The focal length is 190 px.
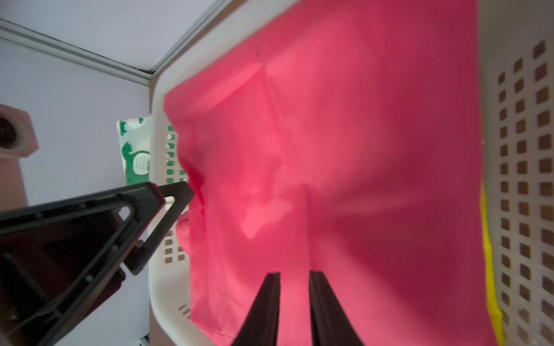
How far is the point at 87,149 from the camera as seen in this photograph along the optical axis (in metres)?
0.513

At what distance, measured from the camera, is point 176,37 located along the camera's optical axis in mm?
439

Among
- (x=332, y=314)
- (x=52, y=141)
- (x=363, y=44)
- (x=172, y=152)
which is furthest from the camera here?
(x=52, y=141)

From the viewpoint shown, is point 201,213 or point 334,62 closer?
point 334,62

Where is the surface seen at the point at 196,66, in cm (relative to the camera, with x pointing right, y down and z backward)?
(-7.6, -8.9, -17.1)

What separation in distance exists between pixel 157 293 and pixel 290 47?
282mm

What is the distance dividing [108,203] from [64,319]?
54 mm

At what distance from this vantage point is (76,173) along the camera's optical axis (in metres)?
0.494

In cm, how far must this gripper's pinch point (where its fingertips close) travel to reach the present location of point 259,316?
3.3

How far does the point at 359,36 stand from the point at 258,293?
119mm

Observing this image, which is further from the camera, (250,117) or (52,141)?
(52,141)

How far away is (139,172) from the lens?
39.6 centimetres

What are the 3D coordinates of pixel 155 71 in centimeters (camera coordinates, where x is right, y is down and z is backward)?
(-36.4, -27.4, -55.7)

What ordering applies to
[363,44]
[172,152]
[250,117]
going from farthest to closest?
[172,152] → [250,117] → [363,44]

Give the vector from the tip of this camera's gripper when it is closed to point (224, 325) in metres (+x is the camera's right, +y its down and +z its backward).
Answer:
(-0.054, 0.069, -0.069)

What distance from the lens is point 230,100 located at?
14.7cm

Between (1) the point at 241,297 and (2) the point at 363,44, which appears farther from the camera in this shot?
(1) the point at 241,297

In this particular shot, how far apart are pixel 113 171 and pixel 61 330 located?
1.950 feet

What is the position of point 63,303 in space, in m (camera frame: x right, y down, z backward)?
(-0.110, 0.061, -0.097)

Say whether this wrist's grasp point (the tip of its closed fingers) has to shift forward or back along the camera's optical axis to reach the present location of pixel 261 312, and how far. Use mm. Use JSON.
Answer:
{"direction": "back", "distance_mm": 28}

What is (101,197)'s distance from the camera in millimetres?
110

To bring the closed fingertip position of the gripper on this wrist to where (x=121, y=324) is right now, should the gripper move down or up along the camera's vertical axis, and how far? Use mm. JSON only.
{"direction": "down", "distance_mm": 341}

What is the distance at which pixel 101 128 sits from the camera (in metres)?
0.534

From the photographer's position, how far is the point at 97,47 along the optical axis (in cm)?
46.4

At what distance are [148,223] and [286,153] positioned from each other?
94mm

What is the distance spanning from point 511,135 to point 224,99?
0.178 m

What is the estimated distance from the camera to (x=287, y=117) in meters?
0.125
